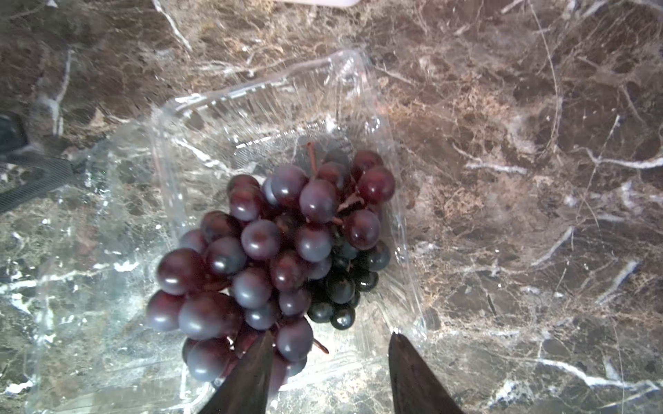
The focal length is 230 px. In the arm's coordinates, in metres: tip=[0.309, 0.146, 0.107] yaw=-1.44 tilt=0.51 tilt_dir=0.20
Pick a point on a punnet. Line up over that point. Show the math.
Punnet: at (258, 85)
Going straight down, the gripper lands at: (332, 301)
Error right in the picture: about -0.064 m
Error up in the picture: about 0.156 m
Picture right, in the arm's axes = (cos(yaw), sin(yaw)) = (cos(-1.44), sin(-1.44)) = (0.130, -0.991)
Picture up, in the arm's axes = (-sin(yaw), cos(yaw)) = (0.991, 0.130)
Move = error right * picture right + error up * picture up = -0.064 * (0.130, -0.991) + 0.156 * (0.991, 0.130) = (0.146, 0.084) m
New position = tip + move = (0.309, 0.146) + (0.146, 0.084) = (0.455, 0.230) m
Distance to move = sqrt(0.146^2 + 0.084^2) = 0.168 m
Lined up to begin with (within 0.02 m)? 0.168 >= 0.02, so no
